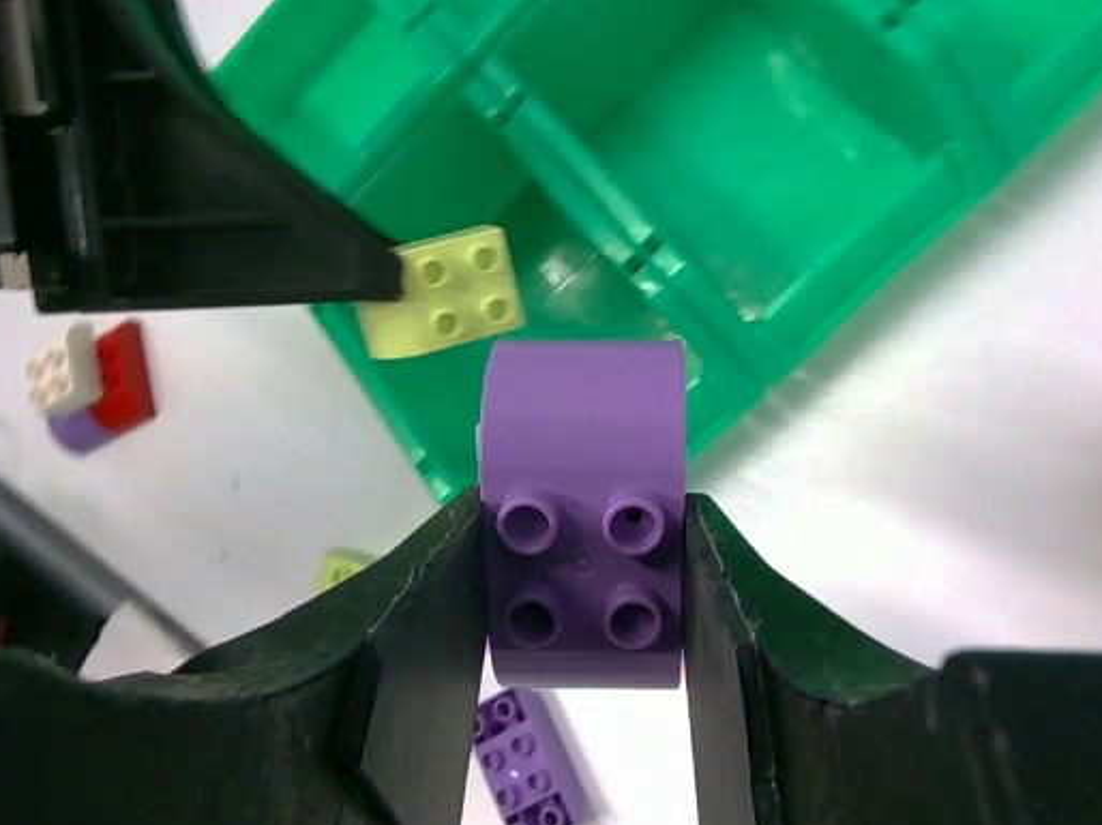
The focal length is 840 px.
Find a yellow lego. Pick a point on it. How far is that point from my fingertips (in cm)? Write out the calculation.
Where the fingertips would meet: at (587, 509), depth ≈ 14.9 cm
Yellow lego: at (459, 301), depth ≈ 25.1 cm
Forward = object depth - fingertip depth = 25.1 - 14.9 = 10.2 cm
Right of the fingertips ≈ -4.2 cm
Down from the fingertips ≈ -4.9 cm
Distance = sqrt(forward^2 + right^2 + down^2) = sqrt(10.2^2 + (-4.2)^2 + (-4.9)^2) = 12.1 cm
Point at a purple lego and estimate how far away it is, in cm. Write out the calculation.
Pixel: (584, 418)
Opposite edges: (583, 343), (583, 684)
Apparent size = 684 - 343 = 341 px
True size ≈ 5.8 cm
Depth = focal length * true size / apparent size = 840 * 5.8 / 341 = 14.3 cm
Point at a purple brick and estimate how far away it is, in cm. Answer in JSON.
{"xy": [78, 431], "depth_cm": 48.9}
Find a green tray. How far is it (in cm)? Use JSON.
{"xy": [717, 108], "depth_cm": 39.2}
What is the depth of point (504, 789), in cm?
35.9
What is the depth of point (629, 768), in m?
0.363
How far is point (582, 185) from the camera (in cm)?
32.3
